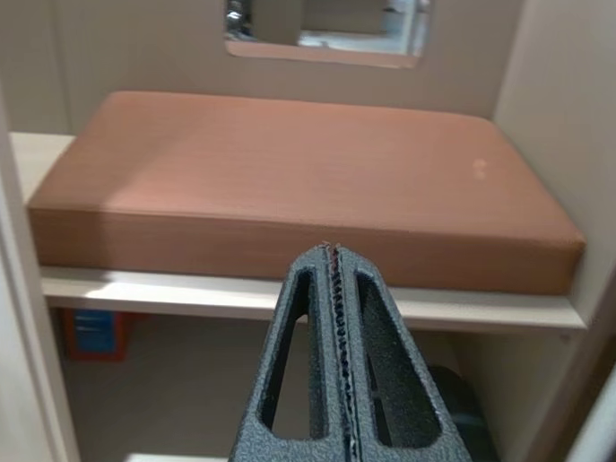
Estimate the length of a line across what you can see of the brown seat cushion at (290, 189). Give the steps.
True span ≈ 68.1 cm
Opposite edges: (46, 175), (558, 205)
Span in the image = √((558 - 46)² + (205 - 175)²) = 513 px
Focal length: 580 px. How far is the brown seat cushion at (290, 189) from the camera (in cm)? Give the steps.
Distance = focal length × true span / span in the image = 580 × 68.1 / 513 = 77.0 cm
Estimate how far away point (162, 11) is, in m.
0.97
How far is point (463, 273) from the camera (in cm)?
73.7
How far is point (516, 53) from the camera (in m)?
0.98
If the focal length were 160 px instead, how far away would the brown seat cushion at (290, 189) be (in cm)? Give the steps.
Distance = focal length × true span / span in the image = 160 × 68.1 / 513 = 21.2 cm
